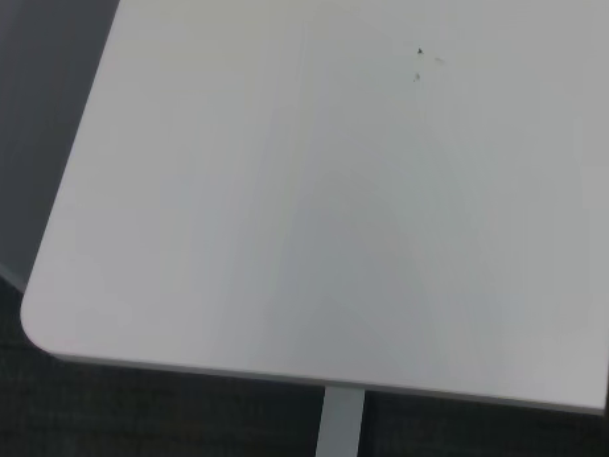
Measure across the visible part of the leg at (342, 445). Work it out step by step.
True size: about 6.1 cm
Endpoints: (317, 442), (357, 447)
Size in the image = sqrt((357 - 317)^2 + (447 - 442)^2) = 40 px
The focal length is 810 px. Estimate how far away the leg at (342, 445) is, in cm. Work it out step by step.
Distance = focal length * true size / size in the image = 810 * 6.1 / 40 = 123.5 cm
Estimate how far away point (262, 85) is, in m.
0.553
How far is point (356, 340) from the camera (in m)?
0.478
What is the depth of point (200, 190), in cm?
51.9
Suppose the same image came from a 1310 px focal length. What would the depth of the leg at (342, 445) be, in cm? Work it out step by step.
Distance = focal length * true size / size in the image = 1310 * 6.1 / 40 = 199.8 cm
